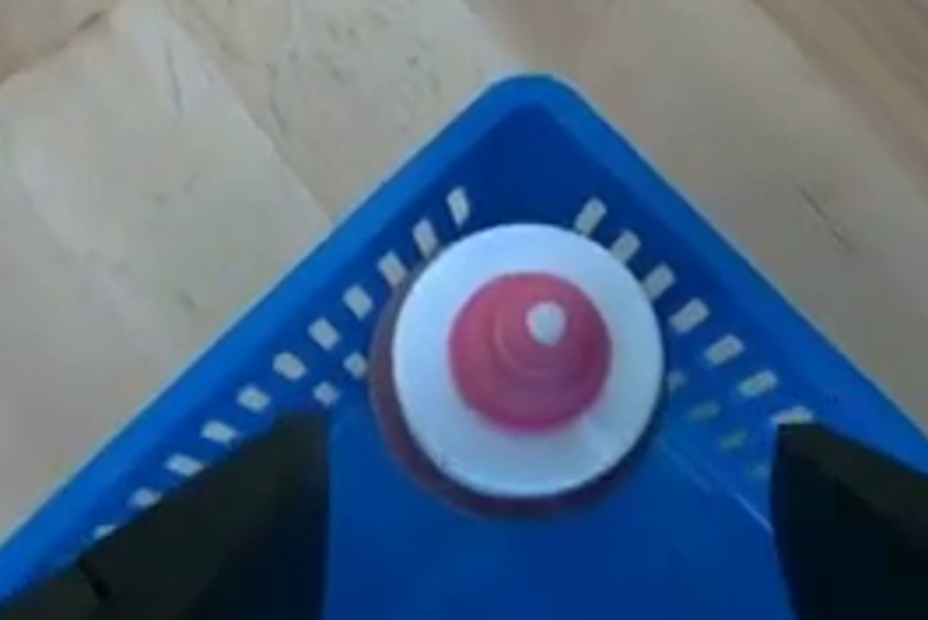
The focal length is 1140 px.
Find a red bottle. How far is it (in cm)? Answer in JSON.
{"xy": [523, 359], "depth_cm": 10.5}
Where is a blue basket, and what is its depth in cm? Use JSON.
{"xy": [145, 467], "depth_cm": 15.2}
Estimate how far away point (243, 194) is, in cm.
21.5
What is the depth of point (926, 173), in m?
0.215
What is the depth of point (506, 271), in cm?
10.7
